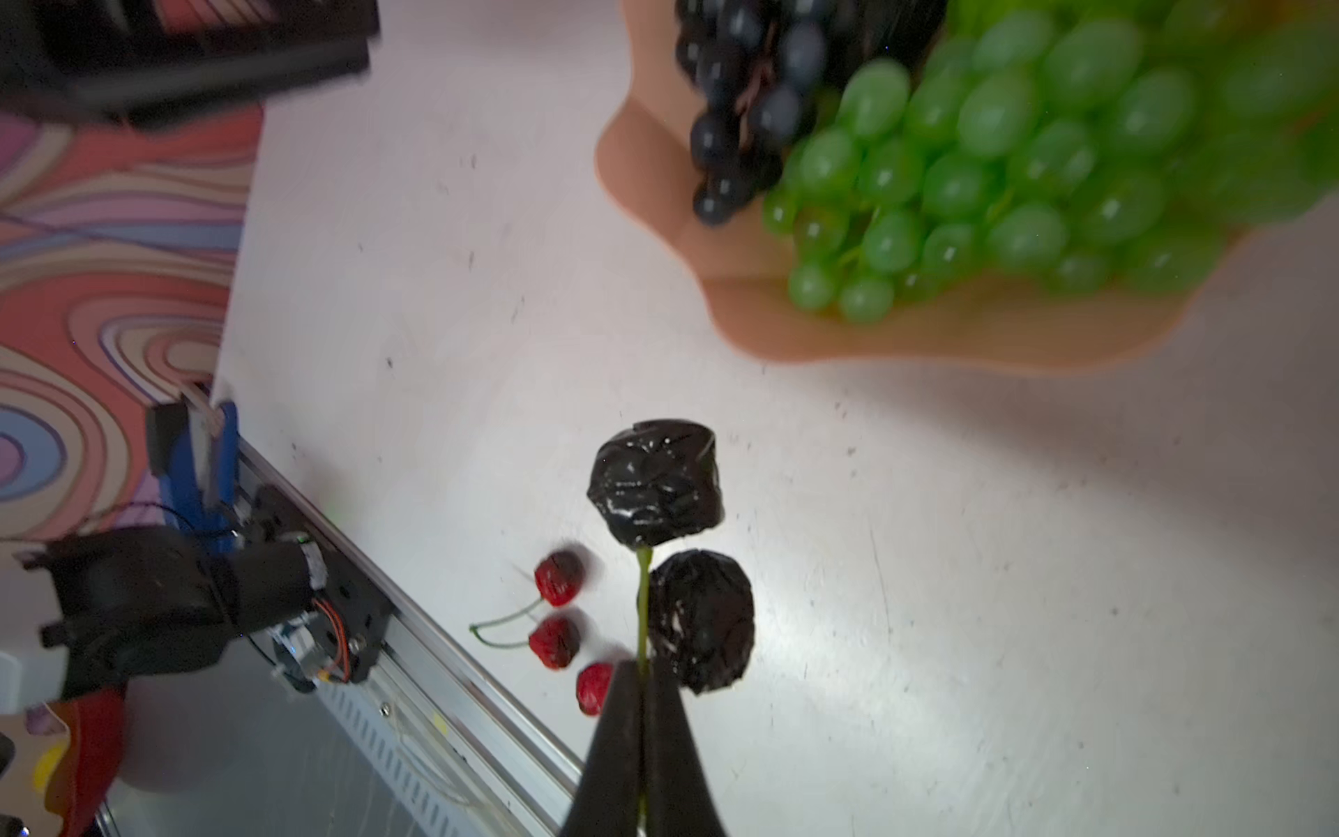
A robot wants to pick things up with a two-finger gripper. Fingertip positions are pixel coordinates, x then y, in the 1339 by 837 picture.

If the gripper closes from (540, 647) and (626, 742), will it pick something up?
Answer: No

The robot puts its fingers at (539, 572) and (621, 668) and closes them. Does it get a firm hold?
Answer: No

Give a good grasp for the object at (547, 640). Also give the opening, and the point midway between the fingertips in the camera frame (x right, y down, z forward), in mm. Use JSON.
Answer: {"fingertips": [[524, 597], [605, 684]], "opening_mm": 70, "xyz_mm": [-48, 124, 279]}

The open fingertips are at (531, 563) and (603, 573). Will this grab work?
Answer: Yes

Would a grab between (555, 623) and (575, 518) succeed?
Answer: No

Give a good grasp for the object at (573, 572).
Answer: [[526, 577], [608, 564]]

